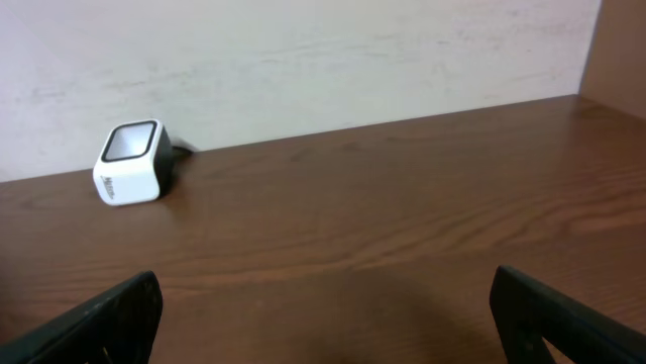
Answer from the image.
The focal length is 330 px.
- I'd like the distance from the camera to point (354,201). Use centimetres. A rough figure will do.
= 41
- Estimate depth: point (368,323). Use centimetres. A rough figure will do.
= 26
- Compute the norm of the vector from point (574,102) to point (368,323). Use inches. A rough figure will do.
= 23
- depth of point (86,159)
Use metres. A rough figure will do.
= 0.59
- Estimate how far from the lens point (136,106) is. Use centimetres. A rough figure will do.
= 55
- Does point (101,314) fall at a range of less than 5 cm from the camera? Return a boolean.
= False
